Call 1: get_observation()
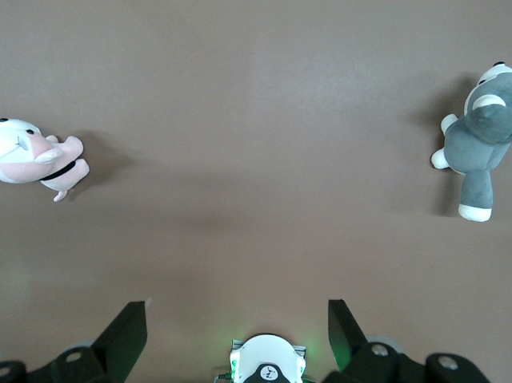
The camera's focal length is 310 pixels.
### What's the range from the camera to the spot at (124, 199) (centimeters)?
Roughly 71.0 centimeters

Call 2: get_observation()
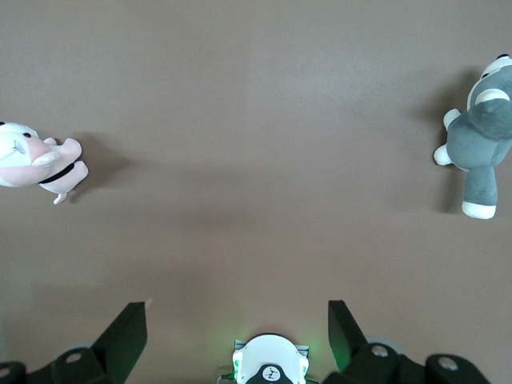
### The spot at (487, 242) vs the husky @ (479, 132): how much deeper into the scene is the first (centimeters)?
Roughly 14.4 centimeters

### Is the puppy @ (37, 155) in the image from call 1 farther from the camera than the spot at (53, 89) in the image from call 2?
No

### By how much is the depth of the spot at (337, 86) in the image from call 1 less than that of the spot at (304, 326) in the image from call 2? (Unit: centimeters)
12.3 centimeters

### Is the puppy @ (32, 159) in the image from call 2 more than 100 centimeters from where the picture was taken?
No

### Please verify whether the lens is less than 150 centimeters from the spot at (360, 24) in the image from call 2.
Yes

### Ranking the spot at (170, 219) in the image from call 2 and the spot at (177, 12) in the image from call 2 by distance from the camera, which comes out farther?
The spot at (170, 219) in the image from call 2

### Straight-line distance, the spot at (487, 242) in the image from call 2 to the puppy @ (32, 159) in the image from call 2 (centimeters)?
Roughly 93.5 centimeters

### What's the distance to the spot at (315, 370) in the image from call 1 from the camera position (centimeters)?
Roughly 78.7 centimeters

